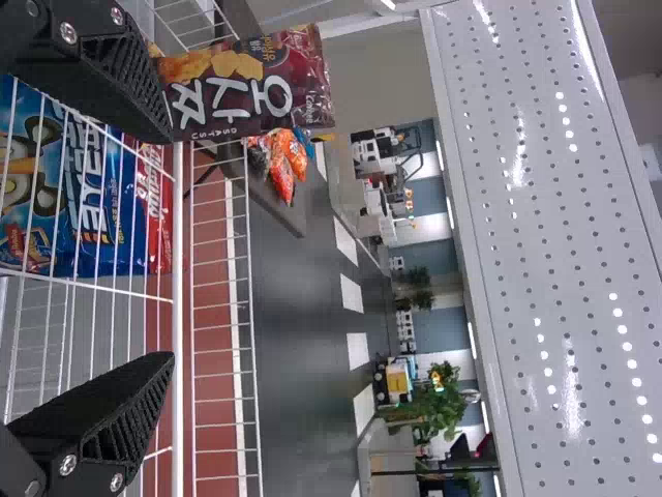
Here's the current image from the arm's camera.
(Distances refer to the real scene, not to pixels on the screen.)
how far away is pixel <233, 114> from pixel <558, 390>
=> 0.454 metres
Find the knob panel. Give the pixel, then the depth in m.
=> can't see any knob panel
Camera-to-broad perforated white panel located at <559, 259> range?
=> 0.413 metres
